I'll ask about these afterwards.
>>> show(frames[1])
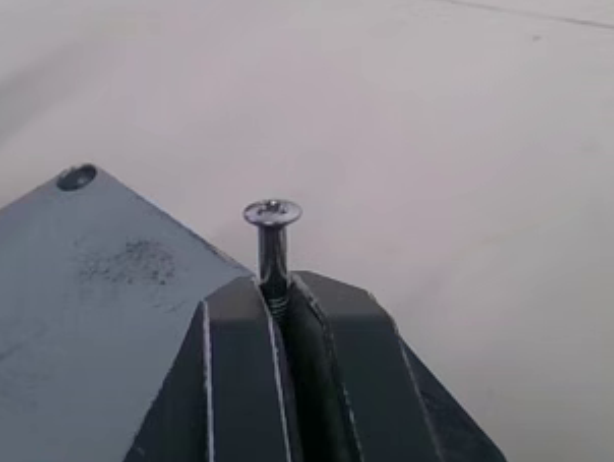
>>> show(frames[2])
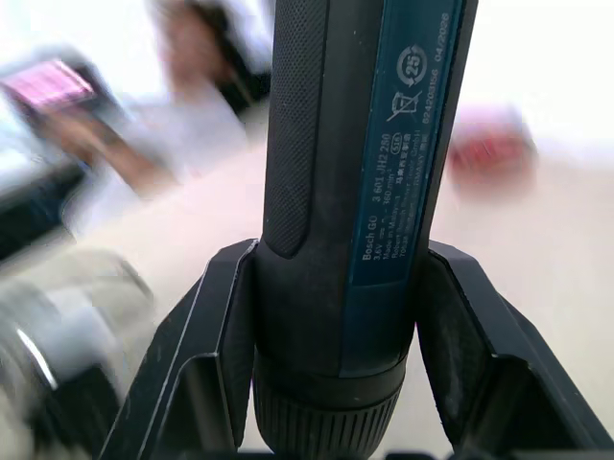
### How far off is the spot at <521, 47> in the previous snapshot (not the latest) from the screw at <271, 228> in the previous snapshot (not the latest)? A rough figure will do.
Measured point to point, the screw at <271, 228> in the previous snapshot (not the latest) and the spot at <521, 47> in the previous snapshot (not the latest) are 206 millimetres apart.

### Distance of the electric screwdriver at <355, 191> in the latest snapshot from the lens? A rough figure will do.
Along the camera's viewing axis, the electric screwdriver at <355, 191> in the latest snapshot is 63 millimetres out.

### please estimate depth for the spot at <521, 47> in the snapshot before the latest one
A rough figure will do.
From the lens, the spot at <521, 47> in the snapshot before the latest one is about 289 millimetres away.

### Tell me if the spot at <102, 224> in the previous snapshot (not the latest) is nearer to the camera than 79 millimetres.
Nope.

